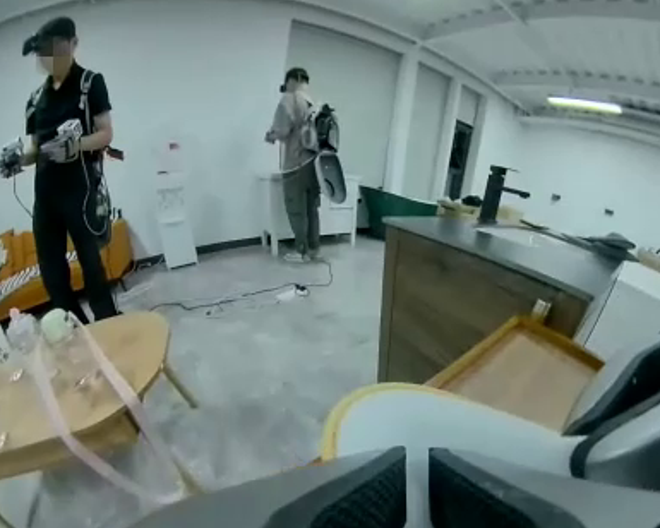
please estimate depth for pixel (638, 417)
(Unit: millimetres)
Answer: I'd estimate 34mm.
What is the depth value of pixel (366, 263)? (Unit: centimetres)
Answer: It's about 254.7cm away.
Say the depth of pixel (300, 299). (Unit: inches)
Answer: Roughly 73.2in.
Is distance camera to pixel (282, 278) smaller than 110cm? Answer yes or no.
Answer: No.
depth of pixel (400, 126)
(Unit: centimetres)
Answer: 338.8cm, roughly.
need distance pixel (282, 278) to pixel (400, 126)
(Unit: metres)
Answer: That's roughly 2.642m.
